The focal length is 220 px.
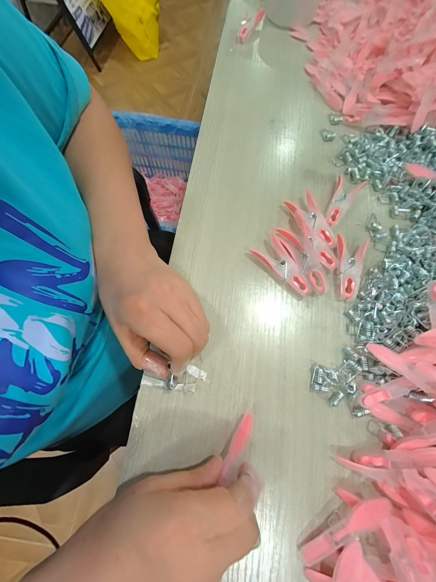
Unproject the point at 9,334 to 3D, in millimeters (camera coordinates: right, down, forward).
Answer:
(-143, 30, 151)

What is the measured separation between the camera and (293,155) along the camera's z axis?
308 mm

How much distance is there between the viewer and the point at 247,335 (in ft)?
0.751

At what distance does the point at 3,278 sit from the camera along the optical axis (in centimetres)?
14.1

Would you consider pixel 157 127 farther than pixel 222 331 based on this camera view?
Yes

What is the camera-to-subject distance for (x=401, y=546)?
166 mm

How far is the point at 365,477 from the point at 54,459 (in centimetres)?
36.1

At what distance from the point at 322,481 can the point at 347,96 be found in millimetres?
496

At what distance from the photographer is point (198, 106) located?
3.811 ft

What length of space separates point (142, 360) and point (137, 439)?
0.074 metres

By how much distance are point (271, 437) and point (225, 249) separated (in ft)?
0.644

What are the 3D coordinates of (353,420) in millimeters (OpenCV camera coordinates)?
(128, 123, 208)

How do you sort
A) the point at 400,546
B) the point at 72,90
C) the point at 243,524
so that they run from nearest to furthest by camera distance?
the point at 243,524, the point at 400,546, the point at 72,90

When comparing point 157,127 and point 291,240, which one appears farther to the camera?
point 157,127

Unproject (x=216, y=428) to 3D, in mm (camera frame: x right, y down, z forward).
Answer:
(-1, 124, 200)

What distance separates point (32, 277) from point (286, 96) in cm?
41.5

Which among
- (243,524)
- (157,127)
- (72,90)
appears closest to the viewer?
(243,524)

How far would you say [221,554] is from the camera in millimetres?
127

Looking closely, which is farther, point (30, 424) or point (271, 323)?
point (271, 323)

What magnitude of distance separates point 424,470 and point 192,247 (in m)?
0.285

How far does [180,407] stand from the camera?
0.668ft

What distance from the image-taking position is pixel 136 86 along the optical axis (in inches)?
48.37

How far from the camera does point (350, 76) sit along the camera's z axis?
13.53 inches
